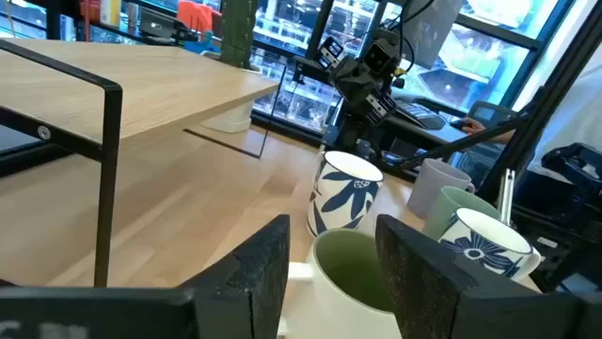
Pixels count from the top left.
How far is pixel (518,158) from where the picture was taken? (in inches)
Approximately 27.5 inches.
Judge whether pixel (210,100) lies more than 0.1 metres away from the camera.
Yep.
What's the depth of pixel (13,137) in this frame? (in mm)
That's 370 millimetres.
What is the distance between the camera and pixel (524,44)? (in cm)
237.5 centimetres.
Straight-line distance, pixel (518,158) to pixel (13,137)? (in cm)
I'd say 91.6 centimetres.
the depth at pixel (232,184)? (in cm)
Estimated at 47.4 centimetres.
